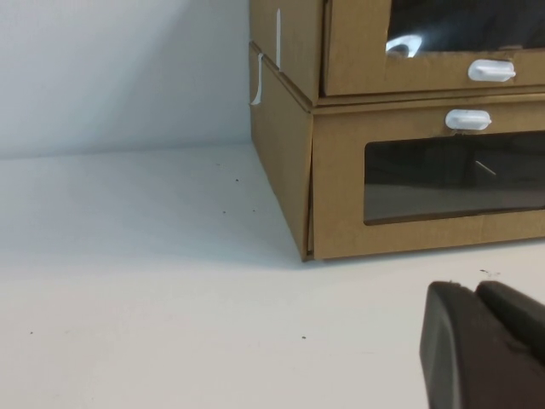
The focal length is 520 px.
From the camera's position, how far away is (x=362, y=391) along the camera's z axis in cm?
35.2

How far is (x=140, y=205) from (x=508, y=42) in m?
0.42

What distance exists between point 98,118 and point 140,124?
0.192 ft

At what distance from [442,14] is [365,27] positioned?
67 mm

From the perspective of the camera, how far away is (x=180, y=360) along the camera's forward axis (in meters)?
0.38

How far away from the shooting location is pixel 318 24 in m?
0.39

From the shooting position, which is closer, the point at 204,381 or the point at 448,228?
the point at 204,381

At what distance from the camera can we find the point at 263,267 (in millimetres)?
490

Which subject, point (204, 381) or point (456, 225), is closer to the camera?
point (204, 381)

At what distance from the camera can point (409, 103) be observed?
41.6 centimetres

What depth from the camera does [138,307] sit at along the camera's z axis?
0.44 metres

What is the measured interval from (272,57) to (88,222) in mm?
272

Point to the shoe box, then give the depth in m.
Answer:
(358, 51), 0.391 m

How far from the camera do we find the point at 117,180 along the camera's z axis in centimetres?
68.4

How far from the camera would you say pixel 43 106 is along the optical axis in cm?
72.4

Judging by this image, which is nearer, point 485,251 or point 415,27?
point 415,27

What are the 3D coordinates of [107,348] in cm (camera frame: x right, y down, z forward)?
(-12.7, 10.5, 39.7)

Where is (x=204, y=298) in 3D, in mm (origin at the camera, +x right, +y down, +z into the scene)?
(-60, 77, 449)
